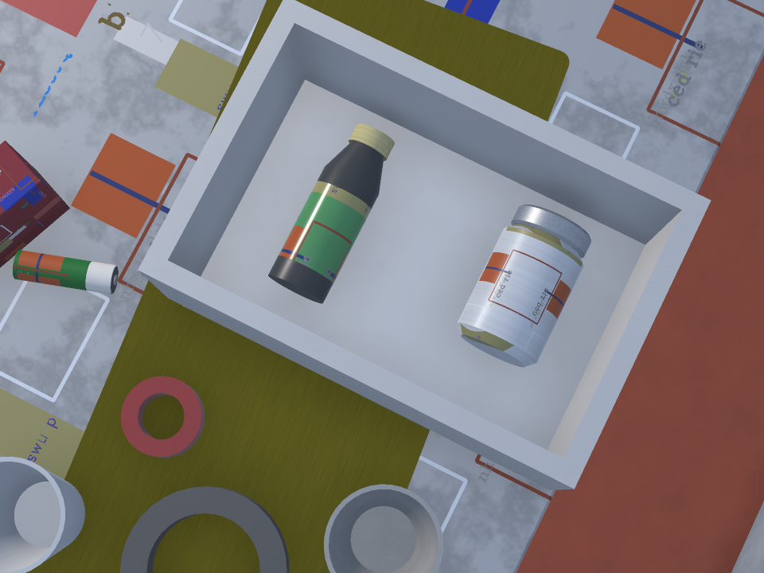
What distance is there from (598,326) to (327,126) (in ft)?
0.790

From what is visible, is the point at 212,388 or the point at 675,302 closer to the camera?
the point at 212,388

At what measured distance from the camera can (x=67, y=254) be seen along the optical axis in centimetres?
95.2

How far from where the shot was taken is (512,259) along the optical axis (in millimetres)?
890

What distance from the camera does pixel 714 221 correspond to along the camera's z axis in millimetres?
1870

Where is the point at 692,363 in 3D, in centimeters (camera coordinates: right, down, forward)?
(42.9, 10.6, 183.9)

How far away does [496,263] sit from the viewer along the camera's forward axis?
0.898 meters

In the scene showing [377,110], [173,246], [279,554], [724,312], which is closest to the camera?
[173,246]

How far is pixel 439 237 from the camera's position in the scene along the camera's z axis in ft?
3.117

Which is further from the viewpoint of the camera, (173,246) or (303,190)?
(303,190)

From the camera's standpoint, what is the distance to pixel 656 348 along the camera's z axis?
6.043 feet

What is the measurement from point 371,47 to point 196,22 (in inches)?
7.38

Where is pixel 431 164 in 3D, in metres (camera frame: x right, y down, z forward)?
(0.036, -0.088, 0.958)

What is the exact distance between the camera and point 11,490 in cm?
89.9

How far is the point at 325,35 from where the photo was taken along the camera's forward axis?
2.793ft

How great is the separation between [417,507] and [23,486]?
0.277 meters

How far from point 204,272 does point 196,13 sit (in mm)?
194
